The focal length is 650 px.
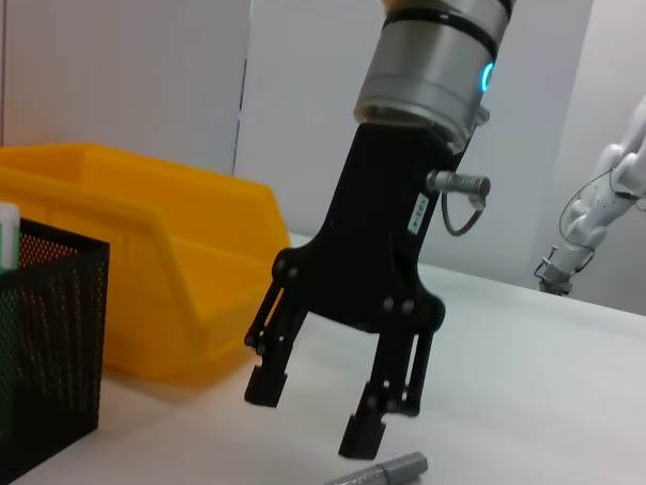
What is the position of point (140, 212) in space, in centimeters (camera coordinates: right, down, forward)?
(-10.7, -1.8, 38.4)

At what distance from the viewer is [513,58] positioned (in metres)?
0.771

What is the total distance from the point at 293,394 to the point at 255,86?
51.4 cm

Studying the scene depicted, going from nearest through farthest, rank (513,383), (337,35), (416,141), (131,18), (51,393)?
(416,141)
(51,393)
(513,383)
(131,18)
(337,35)

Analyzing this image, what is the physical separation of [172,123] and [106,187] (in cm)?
18.3

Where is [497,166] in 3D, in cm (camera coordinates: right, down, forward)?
(21.3, -9.3, 79.9)

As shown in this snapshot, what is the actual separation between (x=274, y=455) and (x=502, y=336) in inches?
12.09

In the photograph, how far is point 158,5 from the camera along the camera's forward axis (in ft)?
2.104

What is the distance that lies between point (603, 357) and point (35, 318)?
1.608 feet

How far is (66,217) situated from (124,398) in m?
0.119

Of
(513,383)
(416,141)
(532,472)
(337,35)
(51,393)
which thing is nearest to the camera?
(416,141)

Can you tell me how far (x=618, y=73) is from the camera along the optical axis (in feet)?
7.615

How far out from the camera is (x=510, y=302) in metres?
0.706

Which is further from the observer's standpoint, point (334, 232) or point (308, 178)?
point (308, 178)

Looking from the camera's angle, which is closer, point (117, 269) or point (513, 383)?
point (117, 269)

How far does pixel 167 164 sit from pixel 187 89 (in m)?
0.224

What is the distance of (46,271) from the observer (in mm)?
300

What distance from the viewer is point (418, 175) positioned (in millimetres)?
289

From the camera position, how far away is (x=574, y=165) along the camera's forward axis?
7.961 feet

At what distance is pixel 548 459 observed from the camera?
0.411 m

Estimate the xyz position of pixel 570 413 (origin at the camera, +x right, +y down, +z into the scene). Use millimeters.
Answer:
(179, 124, 477)

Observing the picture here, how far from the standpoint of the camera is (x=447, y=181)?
0.290 m

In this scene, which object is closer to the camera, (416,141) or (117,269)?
(416,141)
